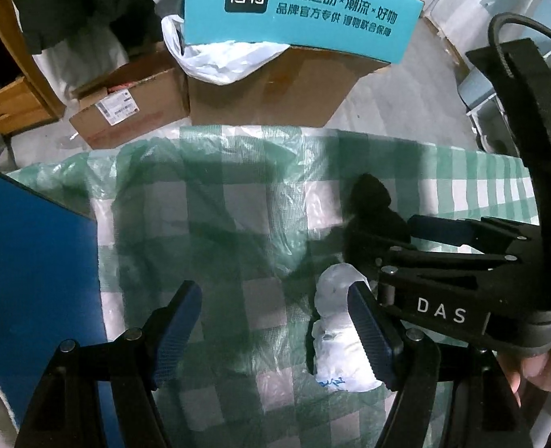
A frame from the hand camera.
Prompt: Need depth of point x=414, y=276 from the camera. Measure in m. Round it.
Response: Approx. 0.09 meters.

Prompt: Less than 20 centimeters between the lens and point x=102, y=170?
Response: Yes.

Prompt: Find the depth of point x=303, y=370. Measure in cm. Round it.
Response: Approx. 16 centimeters.

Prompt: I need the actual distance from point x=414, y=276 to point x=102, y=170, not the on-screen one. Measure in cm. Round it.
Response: Approx. 20 centimeters.

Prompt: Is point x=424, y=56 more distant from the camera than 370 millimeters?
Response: Yes.

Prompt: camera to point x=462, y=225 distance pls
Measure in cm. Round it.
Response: Approx. 14 centimeters.

